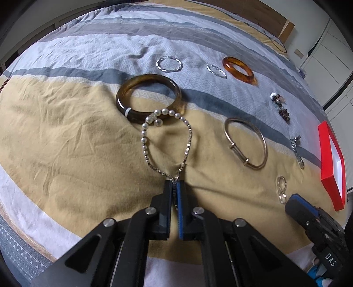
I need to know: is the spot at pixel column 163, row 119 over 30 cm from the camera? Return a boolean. false
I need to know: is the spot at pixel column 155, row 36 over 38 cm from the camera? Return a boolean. false
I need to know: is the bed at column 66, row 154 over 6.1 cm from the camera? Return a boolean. true
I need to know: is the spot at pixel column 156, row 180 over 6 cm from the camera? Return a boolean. true
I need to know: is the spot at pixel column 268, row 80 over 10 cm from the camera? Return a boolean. true
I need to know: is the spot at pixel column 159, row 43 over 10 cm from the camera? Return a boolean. true
